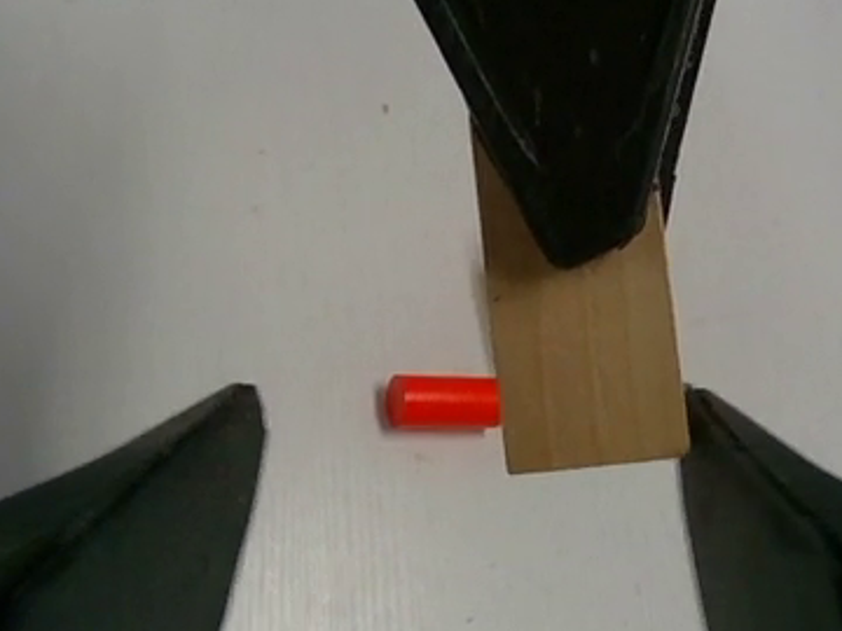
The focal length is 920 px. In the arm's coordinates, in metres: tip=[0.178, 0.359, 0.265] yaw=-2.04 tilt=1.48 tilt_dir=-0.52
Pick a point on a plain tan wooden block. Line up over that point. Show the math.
Plain tan wooden block: pixel (581, 347)
Spot straight below the gripper: (467, 410)
Offset right in the image: about 0.000 m
Offset up in the image: about -0.008 m, after correcting for the viewing angle (in raw pixels, the point is above the landing spot)
Image right, in the arm's axes = (cos(yaw), sin(yaw)) = (cos(-2.04), sin(-2.04)) = (-0.452, -0.892)
Image up, in the arm's axes = (-sin(yaw), cos(yaw)) = (0.892, -0.452)
Move = offset right * image right + offset up * image up = 0.000 * (-0.452, -0.892) + (-0.008) * (0.892, -0.452) = (-0.007, 0.004) m
Target = tip + move = (0.178, 0.359) + (-0.007, 0.004) = (0.171, 0.363) m
Length of the move = sqrt((-0.007)^2 + 0.004^2) = 0.008 m
Lined up before moving (within 0.02 m)? 0.008 < 0.02, so yes
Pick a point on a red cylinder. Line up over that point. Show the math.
Red cylinder: pixel (440, 400)
Spot straight below the gripper: (467, 410)
Offset right in the image: about 0.082 m, after correcting for the viewing angle (in raw pixels, the point is left of the landing spot)
Offset up in the image: about 0.123 m
Image right, in the arm's axes = (cos(yaw), sin(yaw)) = (cos(-2.04), sin(-2.04)) = (-0.452, -0.892)
Image up, in the arm's axes = (-sin(yaw), cos(yaw)) = (0.892, -0.452)
Move = offset right * image right + offset up * image up = 0.082 * (-0.452, -0.892) + 0.123 * (0.892, -0.452) = (0.073, -0.129) m
Target = tip + move = (0.178, 0.359) + (0.073, -0.129) = (0.251, 0.230) m
Length of the move = sqrt(0.073^2 + (-0.129)^2) = 0.148 m
Lined up before moving (within 0.02 m)? 0.148 >= 0.02, so no
